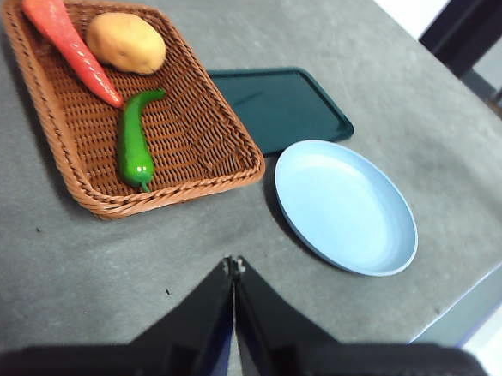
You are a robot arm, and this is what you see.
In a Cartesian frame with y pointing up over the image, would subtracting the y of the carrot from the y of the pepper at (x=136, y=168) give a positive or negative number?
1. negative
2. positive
1

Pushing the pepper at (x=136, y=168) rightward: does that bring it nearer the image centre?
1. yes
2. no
1

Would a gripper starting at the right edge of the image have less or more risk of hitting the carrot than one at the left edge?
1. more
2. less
2

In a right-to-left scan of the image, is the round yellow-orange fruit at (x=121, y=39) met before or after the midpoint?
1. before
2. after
2

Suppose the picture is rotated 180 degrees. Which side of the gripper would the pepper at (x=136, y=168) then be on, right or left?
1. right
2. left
1

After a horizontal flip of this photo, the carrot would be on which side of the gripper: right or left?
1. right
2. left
1

